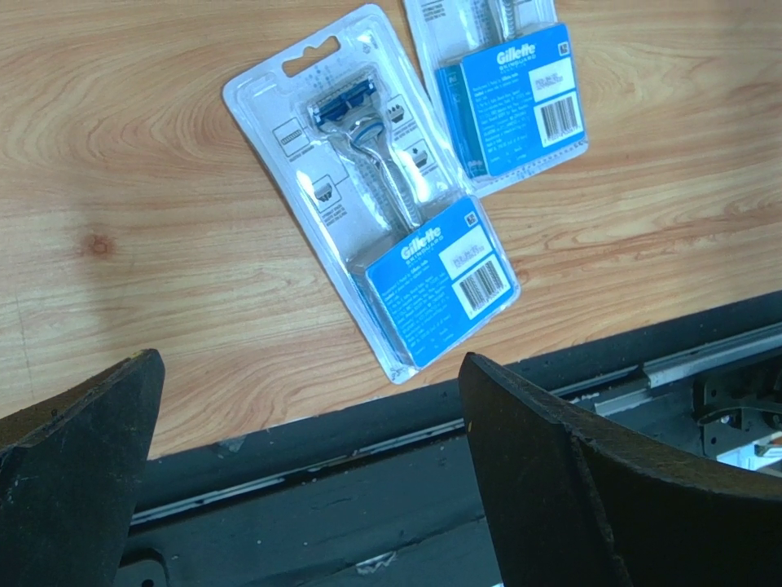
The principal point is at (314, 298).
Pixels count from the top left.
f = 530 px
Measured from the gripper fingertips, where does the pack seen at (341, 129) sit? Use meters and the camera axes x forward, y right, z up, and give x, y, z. (0.128, 0.015, 0.108)
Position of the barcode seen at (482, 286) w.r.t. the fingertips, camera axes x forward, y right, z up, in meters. (0.162, 0.100, 0.026)
